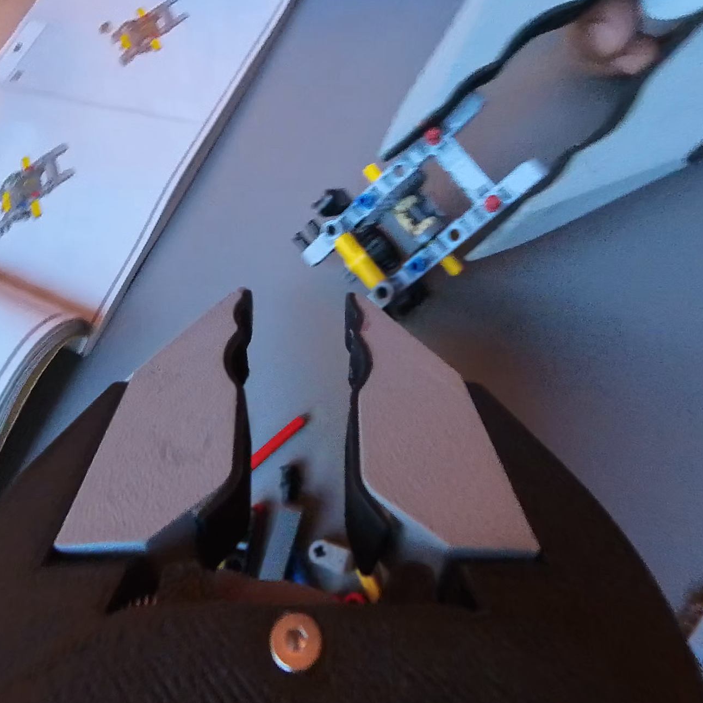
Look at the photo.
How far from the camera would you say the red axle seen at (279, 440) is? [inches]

6.8 inches from the camera.

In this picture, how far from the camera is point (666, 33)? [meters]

Looks like 0.173 meters.

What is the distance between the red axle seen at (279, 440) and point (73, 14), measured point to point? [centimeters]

33.3 centimeters

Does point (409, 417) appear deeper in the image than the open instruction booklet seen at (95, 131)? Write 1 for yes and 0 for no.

0

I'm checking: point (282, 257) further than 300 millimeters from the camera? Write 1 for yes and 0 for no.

0

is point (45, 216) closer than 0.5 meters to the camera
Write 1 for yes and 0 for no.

1

